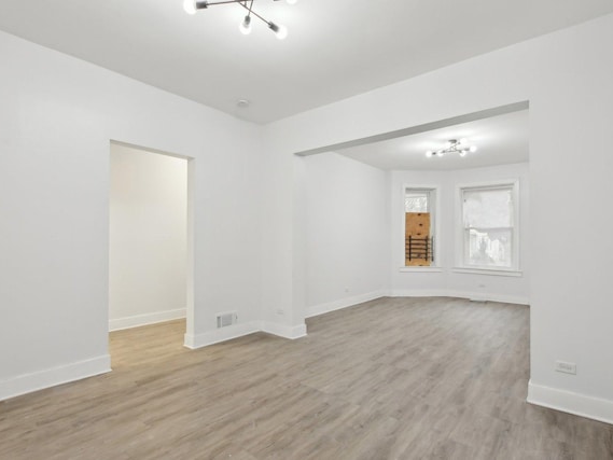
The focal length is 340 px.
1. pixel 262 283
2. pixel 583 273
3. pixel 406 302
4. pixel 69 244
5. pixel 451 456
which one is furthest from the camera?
pixel 406 302

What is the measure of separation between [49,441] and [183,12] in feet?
10.0

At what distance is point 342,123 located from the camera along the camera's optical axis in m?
4.02

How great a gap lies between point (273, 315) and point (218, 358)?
1.16 metres

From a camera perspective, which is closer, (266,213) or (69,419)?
(69,419)

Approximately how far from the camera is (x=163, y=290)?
17.7ft

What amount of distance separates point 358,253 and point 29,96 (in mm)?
5512

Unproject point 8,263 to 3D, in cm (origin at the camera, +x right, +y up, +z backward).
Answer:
(-244, -27, -272)

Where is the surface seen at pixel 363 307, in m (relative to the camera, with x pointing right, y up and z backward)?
(1.07, -1.47, -6.42)

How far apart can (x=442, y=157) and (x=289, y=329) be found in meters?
4.46

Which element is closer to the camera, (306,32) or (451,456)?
(451,456)

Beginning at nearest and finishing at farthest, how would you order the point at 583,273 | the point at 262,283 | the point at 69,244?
the point at 583,273 < the point at 69,244 < the point at 262,283

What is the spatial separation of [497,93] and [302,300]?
322 cm

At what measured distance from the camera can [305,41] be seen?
2836 mm

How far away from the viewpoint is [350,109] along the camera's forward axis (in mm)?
3951

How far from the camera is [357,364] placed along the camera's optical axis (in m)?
3.51

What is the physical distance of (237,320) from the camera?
14.8 ft

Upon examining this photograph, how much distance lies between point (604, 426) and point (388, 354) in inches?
72.2

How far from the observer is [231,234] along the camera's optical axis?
450cm

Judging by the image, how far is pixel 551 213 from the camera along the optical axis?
2.70 meters

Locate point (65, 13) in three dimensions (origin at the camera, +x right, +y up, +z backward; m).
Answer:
(-1.80, 1.61, -2.49)

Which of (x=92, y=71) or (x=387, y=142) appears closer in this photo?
(x=92, y=71)

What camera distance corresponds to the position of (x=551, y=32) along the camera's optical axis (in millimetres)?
2727
